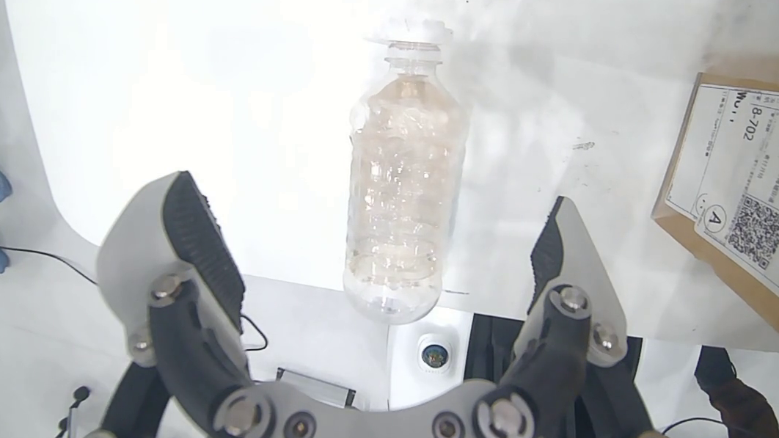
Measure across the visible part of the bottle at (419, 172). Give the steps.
Physical size ≈ 6.2 cm
Edges: (351, 169), (459, 174)
Size in pixels = √((459 - 351)² + (174 - 169)²) = 108 px
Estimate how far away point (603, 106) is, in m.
0.21
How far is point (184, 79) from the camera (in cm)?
25.0
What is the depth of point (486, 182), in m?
0.24
